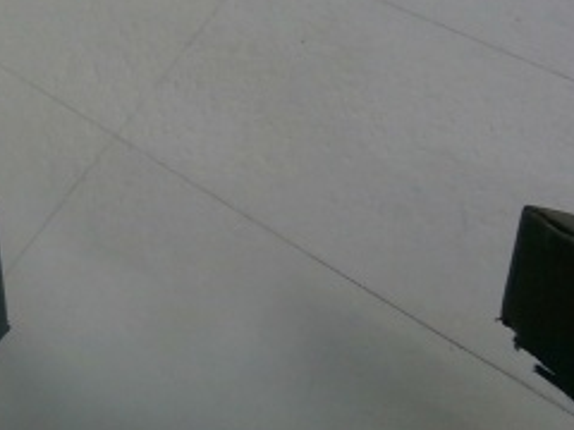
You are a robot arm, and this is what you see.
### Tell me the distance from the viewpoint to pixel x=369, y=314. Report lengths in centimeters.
15.5 centimetres.

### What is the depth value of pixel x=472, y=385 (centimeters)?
15.0 centimetres.

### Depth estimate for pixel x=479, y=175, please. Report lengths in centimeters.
16.9 centimetres.

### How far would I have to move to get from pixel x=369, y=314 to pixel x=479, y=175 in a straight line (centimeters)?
5.5 centimetres.

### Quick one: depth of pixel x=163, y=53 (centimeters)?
18.1 centimetres.

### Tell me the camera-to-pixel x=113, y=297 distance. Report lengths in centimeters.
15.4 centimetres.

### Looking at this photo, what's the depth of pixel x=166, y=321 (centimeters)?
15.2 centimetres.

